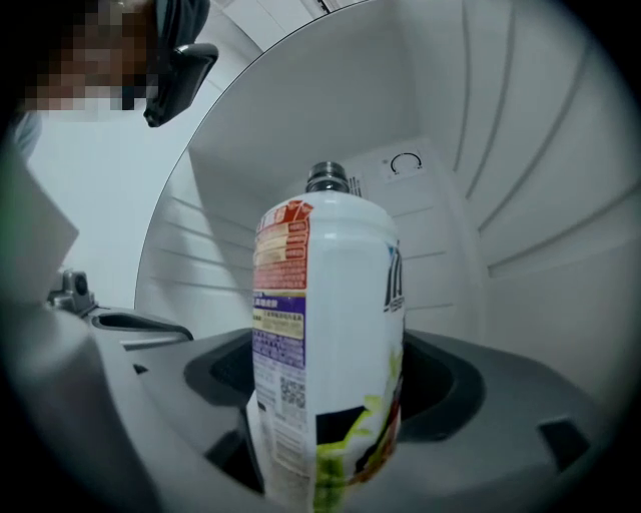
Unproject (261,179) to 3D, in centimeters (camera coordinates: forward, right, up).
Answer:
(27.7, -12.3, 15.1)

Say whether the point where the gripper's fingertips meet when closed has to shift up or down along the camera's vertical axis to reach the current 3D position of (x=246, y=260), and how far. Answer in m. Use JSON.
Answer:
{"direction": "up", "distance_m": 0.042}

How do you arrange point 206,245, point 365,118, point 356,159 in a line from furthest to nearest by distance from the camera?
point 356,159, point 206,245, point 365,118

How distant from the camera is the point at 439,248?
0.528ft

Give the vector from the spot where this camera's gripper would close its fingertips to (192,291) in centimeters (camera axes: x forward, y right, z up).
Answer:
(6.6, -17.7, 0.1)

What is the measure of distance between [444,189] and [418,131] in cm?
9.6

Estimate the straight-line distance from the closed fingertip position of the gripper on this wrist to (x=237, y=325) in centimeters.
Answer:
19.0

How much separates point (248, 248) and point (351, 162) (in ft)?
0.794

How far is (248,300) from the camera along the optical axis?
0.825 feet

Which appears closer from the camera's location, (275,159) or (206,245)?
(206,245)

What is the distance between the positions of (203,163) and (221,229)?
12.3cm

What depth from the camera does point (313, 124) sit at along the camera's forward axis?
17.6 cm

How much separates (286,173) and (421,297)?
0.300 meters

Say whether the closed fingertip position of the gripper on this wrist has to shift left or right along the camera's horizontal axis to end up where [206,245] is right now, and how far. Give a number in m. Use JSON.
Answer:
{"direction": "left", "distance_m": 0.172}

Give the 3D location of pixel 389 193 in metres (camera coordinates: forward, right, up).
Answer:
(0.208, 0.100, 0.091)

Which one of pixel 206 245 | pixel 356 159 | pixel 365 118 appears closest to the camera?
pixel 365 118

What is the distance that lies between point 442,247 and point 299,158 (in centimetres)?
25.7

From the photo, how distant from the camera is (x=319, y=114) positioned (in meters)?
0.162

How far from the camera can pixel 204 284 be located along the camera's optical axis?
0.189 metres

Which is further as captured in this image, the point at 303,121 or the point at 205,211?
the point at 205,211

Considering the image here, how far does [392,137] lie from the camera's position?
0.184 m

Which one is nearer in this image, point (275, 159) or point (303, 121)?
point (303, 121)

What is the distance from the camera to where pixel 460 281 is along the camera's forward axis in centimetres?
14.1

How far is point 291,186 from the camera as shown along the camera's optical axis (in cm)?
29.6

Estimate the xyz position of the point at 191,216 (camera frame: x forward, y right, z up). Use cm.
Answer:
(18.3, -19.7, 5.6)

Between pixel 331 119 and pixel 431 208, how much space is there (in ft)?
0.602

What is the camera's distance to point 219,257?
0.217 meters
